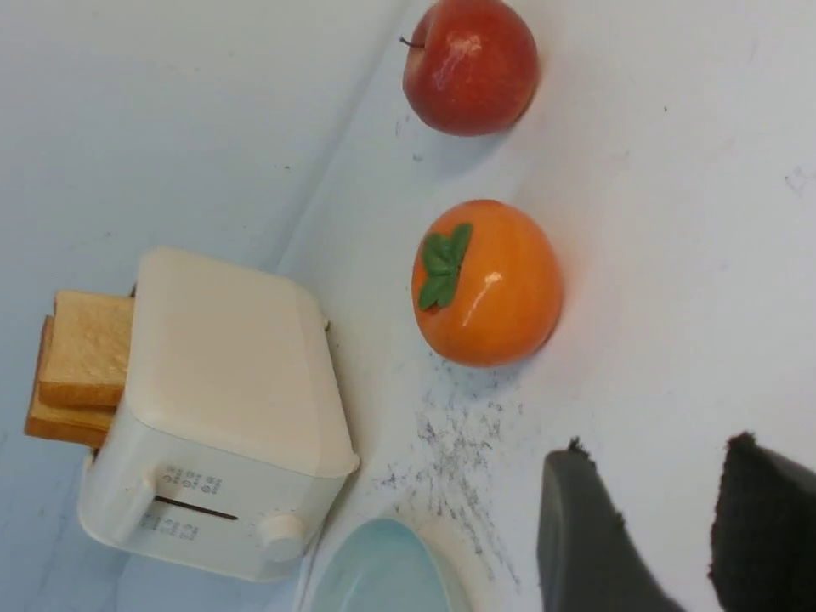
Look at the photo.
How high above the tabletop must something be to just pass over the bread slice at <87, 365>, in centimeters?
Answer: ~21.1 cm
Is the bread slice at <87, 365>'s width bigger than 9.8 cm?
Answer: no
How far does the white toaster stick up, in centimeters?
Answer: ~16.5 cm
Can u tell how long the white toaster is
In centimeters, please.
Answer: ~24.4 cm
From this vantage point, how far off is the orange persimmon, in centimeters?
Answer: ~35.9 cm
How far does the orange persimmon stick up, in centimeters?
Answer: ~6.0 cm
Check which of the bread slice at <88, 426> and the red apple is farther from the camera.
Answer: the bread slice
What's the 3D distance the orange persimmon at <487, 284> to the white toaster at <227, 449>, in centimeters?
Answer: ~20.9 cm
